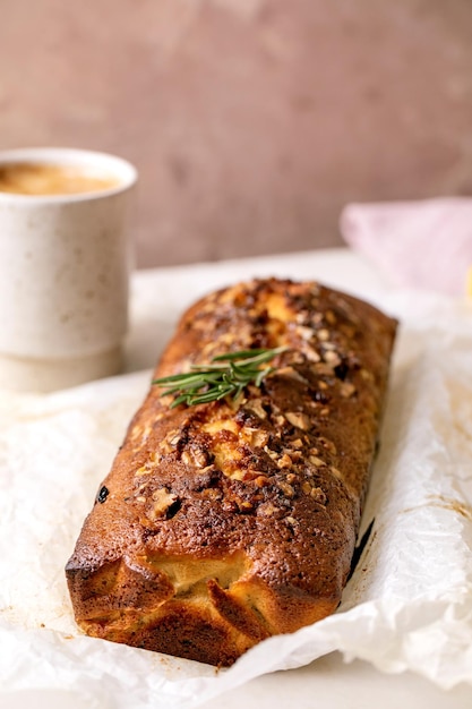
* **dist the loaf cake near [239, 479] to the rosemary sprig near [219, 377]:** 71 millimetres
* **the spot at [368, 428]/the spot at [289, 545] farther from lens:** the spot at [368, 428]
* **the rosemary sprig near [219, 377] camera distance:** 624 millimetres
* **distance between the spot at [368, 428] and the spot at [272, 446]:** 76 millimetres
* **the spot at [324, 543] ↔ the spot at [289, 545] distance:** 15 millimetres
* **the spot at [272, 446] depth from viewpoint:** 583 millimetres
